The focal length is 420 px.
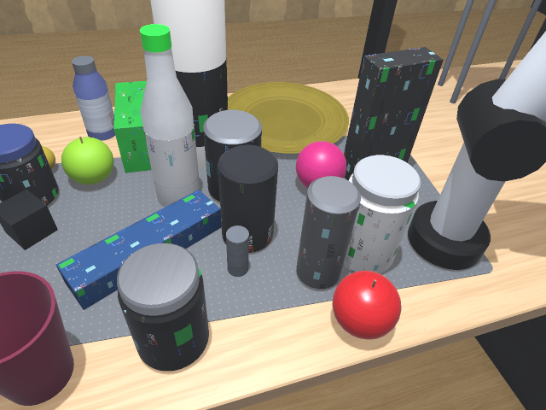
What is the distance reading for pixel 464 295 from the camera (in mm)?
494

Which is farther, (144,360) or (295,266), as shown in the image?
(295,266)

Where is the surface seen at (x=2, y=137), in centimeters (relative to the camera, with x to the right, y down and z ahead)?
(-32.4, -8.0, 50.2)

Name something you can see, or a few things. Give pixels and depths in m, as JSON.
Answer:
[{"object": "cylinder", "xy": [237, 250], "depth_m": 0.462}, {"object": "plate", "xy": [292, 114], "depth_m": 0.745}, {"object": "can", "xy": [327, 231], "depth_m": 0.414}, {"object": "jar", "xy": [380, 211], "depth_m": 0.427}]

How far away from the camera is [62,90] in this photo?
2.288 metres

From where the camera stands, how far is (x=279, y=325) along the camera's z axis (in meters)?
0.455

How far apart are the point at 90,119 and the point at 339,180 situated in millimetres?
424

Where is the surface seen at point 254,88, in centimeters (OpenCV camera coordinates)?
(-3.4, -21.9, 78.8)

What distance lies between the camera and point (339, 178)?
16.74 inches

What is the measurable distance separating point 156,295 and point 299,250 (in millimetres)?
182

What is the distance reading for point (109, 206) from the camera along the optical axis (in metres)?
0.568

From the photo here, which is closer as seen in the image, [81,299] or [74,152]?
[81,299]

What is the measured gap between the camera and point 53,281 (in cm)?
47.9

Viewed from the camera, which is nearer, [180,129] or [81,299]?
[81,299]

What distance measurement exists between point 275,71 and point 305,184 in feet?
6.996

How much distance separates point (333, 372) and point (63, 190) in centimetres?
43.2

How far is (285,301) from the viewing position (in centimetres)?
47.5

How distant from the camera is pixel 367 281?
42.2 centimetres
